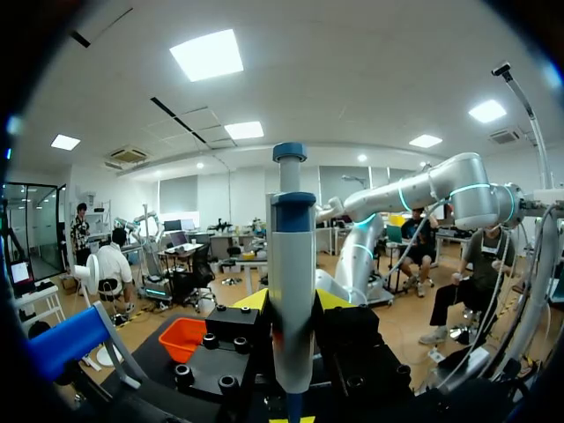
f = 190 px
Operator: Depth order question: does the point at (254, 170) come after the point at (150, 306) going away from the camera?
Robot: Yes
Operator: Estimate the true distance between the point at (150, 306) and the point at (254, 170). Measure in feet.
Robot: Approximately 14.1 ft
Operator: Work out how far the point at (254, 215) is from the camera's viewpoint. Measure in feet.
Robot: Approximately 16.8 ft
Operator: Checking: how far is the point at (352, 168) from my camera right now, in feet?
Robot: Approximately 17.4 ft
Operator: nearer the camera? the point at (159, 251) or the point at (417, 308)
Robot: The point at (417, 308)
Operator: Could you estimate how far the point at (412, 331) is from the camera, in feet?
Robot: Approximately 4.3 ft
